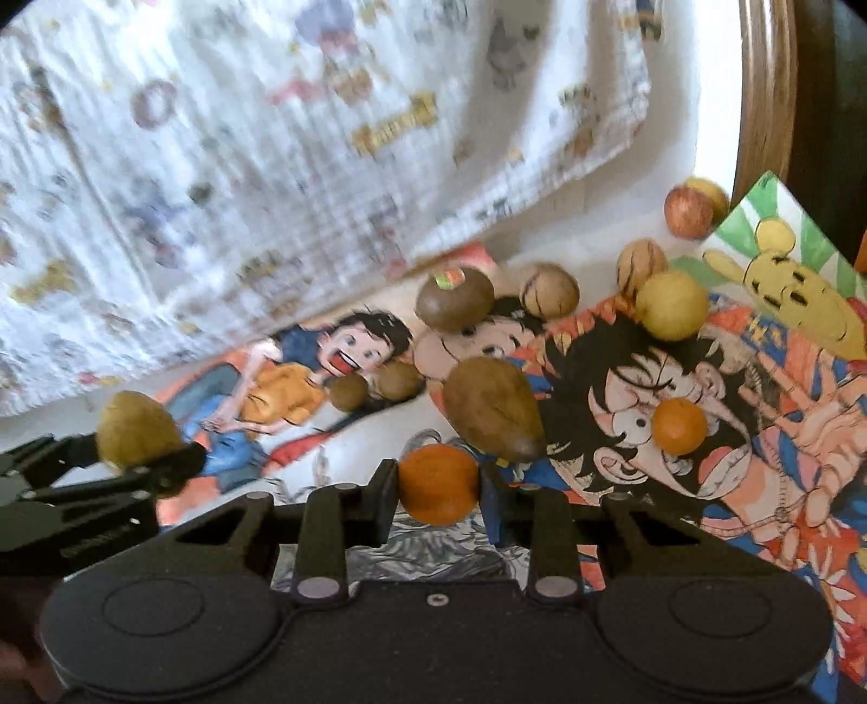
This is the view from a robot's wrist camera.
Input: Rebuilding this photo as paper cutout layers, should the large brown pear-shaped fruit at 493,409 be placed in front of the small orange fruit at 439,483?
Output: no
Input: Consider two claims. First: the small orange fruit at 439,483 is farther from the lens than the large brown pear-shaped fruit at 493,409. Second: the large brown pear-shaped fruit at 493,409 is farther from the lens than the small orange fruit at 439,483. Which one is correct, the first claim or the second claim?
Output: the second claim
